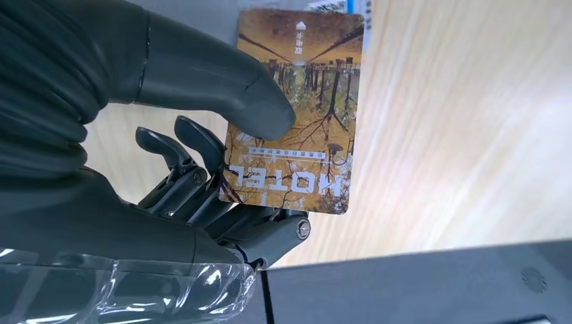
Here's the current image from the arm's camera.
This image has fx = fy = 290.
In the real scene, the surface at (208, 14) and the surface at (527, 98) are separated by 24 cm, point to point.
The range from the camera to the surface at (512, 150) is 25 cm.
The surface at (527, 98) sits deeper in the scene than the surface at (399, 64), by 4 cm.
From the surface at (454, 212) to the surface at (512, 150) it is 8 cm.
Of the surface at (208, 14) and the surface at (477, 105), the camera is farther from the surface at (477, 105).
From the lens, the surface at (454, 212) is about 29 cm away.
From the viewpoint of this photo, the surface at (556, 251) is 103 cm away.
